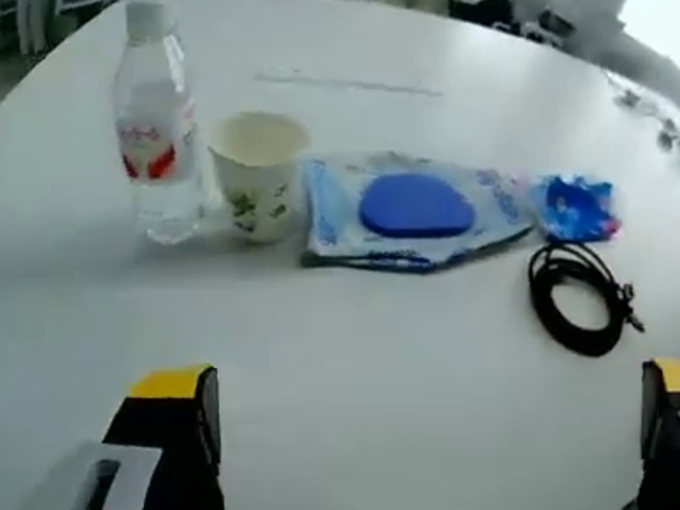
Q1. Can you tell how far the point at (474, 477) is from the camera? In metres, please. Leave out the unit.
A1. 0.189

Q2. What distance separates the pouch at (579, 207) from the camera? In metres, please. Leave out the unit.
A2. 0.365

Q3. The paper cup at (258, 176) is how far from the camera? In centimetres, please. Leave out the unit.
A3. 23.0

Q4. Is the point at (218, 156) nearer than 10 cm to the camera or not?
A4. No

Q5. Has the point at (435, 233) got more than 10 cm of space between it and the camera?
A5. Yes

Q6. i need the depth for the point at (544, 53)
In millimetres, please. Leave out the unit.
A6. 938

